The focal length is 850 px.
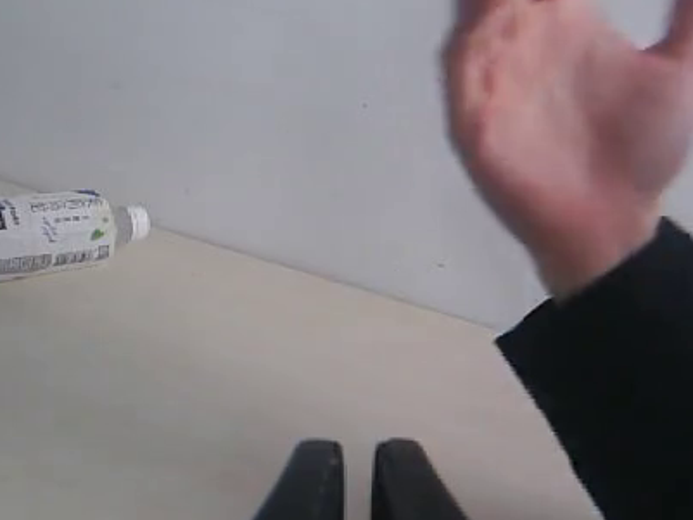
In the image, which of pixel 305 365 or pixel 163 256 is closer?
pixel 305 365

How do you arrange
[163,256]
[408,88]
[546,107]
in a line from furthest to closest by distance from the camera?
[163,256], [408,88], [546,107]

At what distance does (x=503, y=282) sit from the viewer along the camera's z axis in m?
0.71

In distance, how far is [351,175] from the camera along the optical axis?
713 millimetres

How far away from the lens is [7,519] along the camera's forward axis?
45.7cm

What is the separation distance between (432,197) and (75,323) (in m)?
0.30

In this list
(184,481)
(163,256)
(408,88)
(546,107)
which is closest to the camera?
(546,107)

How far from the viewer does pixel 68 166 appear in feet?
2.61

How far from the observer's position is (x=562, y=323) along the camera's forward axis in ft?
1.04

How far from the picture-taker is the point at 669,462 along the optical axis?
0.31m

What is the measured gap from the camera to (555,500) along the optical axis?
1.789 feet

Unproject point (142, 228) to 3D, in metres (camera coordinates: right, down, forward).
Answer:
(-0.183, -0.028, 0.767)

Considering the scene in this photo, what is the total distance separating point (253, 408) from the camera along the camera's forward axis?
577 millimetres

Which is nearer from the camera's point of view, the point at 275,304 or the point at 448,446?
the point at 448,446

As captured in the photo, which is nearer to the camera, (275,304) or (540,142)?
(540,142)

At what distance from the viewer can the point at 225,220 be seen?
77.0 centimetres

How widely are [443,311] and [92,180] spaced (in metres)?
0.34

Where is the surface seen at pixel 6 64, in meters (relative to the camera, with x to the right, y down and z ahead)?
(-0.303, -0.174, 0.769)

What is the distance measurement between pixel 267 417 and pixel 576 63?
14.04 inches

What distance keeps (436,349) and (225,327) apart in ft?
0.56

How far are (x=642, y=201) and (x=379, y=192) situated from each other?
42.0 centimetres

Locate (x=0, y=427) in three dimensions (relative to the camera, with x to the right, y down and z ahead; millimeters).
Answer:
(-209, 101, 520)

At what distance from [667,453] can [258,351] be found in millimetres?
377
